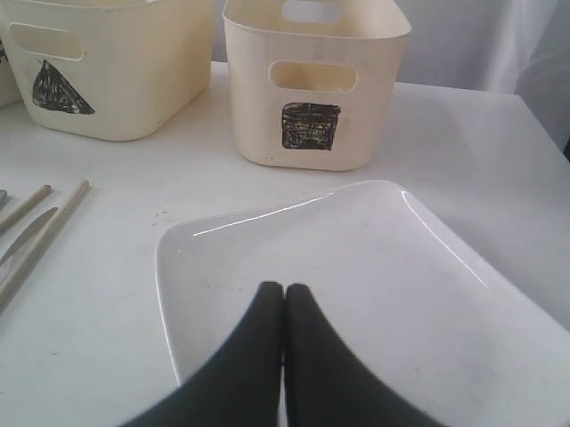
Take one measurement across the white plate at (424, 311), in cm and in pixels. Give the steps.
True size ≈ 29.8 cm
Edges: (157, 258), (562, 328)
Size in the image = √((562 − 157)² + (328 − 258)²) = 411 px
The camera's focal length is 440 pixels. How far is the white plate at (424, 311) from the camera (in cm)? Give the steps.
Depth = focal length × true size ÷ size in the image = 440 × 29.8 ÷ 411 = 31.9 cm
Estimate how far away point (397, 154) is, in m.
0.518
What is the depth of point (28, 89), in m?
0.470
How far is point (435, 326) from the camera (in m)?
0.311
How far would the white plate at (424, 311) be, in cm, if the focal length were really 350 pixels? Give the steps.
Depth = focal length × true size ÷ size in the image = 350 × 29.8 ÷ 411 = 25.4 cm
